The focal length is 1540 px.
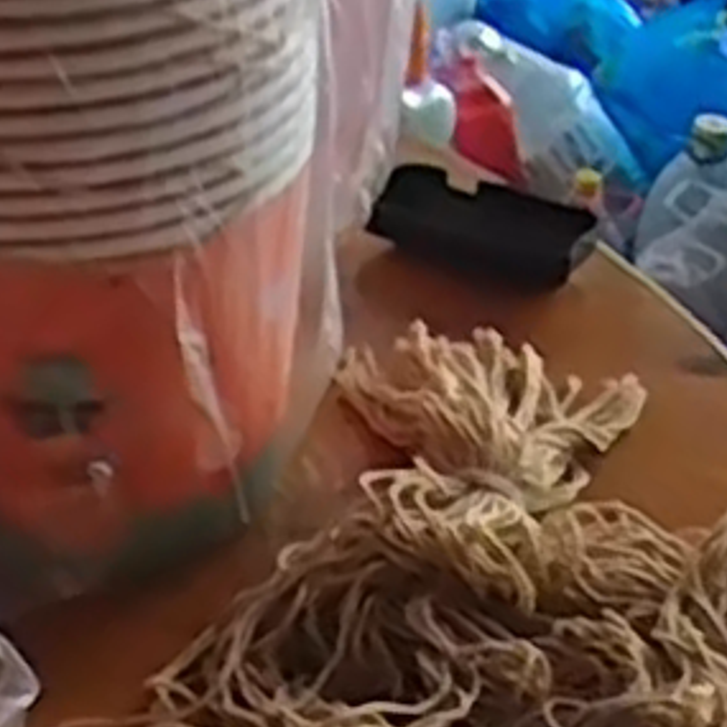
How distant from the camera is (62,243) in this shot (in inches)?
17.28

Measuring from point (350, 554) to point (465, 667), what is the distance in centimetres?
6.3

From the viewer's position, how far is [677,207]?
176.7 centimetres

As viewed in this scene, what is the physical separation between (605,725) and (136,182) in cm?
20.6

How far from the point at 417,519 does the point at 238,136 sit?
0.436 feet

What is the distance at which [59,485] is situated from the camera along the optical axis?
19.59 inches

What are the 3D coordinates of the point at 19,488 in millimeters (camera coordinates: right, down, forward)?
(-109, 41, 502)

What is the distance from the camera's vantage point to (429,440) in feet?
1.800

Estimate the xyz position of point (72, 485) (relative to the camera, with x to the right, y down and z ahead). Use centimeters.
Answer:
(-9.2, 3.9, 49.6)

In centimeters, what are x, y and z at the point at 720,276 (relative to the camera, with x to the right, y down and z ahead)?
(39.1, -9.5, 168.4)

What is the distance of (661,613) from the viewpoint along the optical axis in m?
0.489

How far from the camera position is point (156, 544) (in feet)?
1.816

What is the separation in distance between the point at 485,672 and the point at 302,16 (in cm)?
20.2

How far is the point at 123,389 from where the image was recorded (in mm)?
491

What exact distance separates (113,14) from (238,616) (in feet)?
0.628

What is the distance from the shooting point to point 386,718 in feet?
1.447

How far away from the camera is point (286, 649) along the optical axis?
1.598 feet
